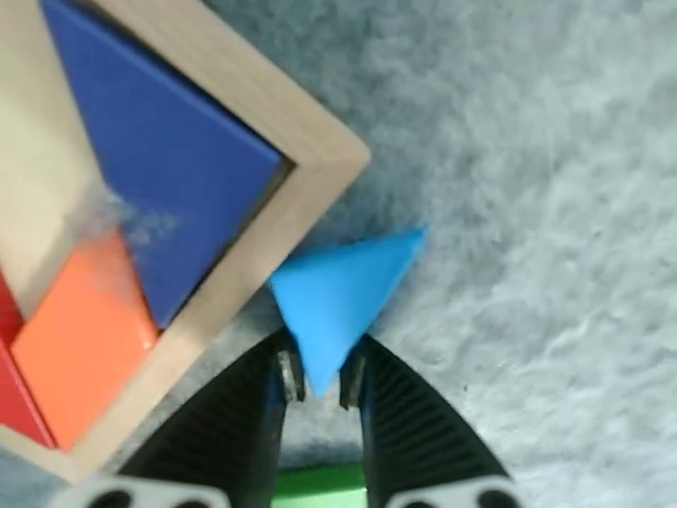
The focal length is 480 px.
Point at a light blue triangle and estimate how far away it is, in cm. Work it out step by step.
Location: (344, 287)
Endpoints: (294, 257), (377, 314)
Size in pixels = √((377 - 294)² + (314 - 257)²) = 101 px
Real size ≈ 2.2 cm
Distance = focal length × real size / size in pixels = 480 × 2.2 / 101 = 10.5 cm
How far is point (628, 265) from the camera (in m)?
0.107
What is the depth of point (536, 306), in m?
0.112
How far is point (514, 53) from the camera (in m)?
0.089
